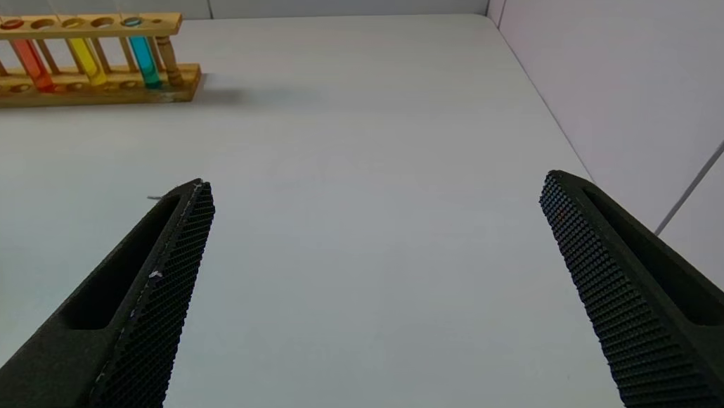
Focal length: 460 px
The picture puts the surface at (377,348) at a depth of 29.1cm.
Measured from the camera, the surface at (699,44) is 32.8cm away.
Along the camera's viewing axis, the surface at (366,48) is 65.7cm out.
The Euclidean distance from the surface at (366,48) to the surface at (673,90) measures 40.6cm.
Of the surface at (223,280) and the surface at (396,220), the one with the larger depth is the surface at (396,220).
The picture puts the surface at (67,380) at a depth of 6.0cm.
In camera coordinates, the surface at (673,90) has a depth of 34.8cm.
